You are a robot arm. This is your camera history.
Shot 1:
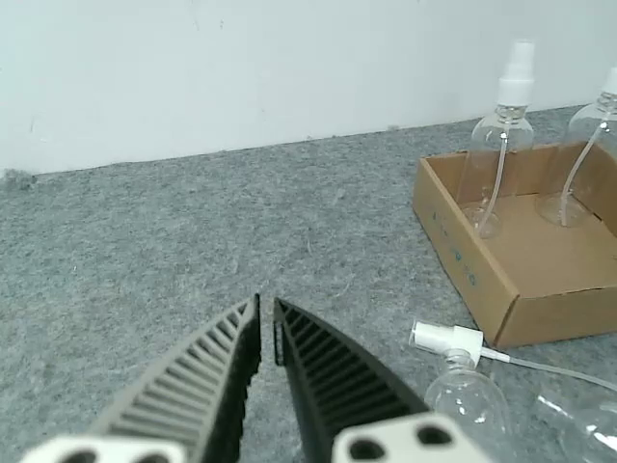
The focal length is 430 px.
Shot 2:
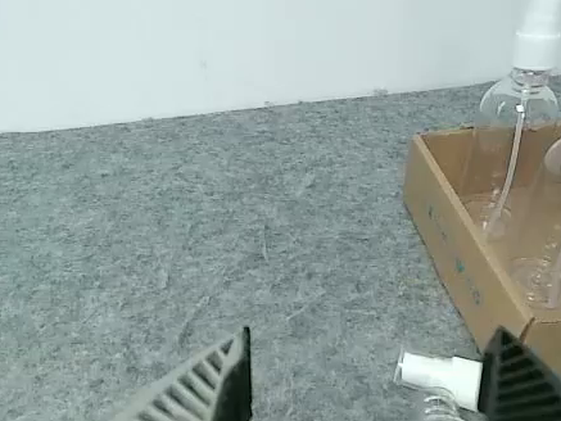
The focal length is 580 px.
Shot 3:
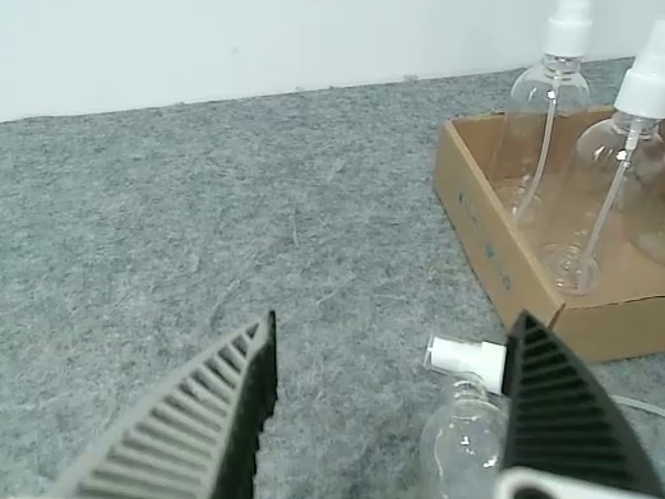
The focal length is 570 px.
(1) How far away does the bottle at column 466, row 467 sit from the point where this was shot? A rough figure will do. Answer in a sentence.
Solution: From where the picture was taken, the bottle at column 466, row 467 is about 23 cm away.
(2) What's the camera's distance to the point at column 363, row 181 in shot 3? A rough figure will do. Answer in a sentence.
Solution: The distance between the lens and the point at column 363, row 181 in shot 3 is 34 cm.
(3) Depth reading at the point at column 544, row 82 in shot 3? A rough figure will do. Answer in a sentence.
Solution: The picture puts the point at column 544, row 82 in shot 3 at a depth of 28 cm.
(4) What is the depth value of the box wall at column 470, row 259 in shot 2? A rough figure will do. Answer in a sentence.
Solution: The range from the camera to the box wall at column 470, row 259 in shot 2 is 26 cm.
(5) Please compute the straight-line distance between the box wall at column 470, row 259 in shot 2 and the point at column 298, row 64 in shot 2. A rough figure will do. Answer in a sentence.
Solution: The box wall at column 470, row 259 in shot 2 and the point at column 298, row 64 in shot 2 are 23 cm apart.
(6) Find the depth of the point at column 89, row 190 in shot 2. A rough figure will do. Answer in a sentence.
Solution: The camera is separated from the point at column 89, row 190 in shot 2 by 36 cm.
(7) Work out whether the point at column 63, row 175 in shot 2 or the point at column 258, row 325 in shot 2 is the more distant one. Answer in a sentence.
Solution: Between the point at column 63, row 175 in shot 2 and the point at column 258, row 325 in shot 2, the greater distance from the camera belongs to the point at column 63, row 175 in shot 2.
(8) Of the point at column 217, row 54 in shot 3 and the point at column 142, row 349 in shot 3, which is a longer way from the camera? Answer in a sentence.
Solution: Of the point at column 217, row 54 in shot 3 and the point at column 142, row 349 in shot 3, the more distant from the viewpoint is the point at column 217, row 54 in shot 3.
